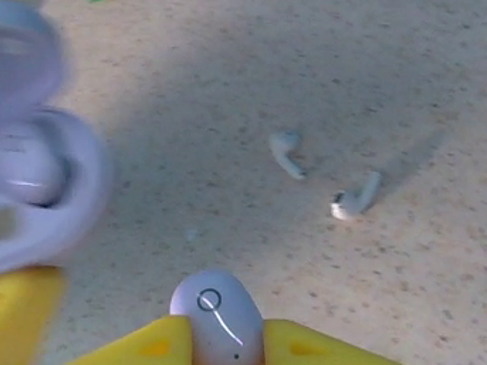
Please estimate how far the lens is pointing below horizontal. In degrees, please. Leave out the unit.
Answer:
57
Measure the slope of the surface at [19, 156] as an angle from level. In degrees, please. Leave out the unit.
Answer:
2
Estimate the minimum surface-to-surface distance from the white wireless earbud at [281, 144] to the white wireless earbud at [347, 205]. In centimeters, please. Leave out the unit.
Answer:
2.8
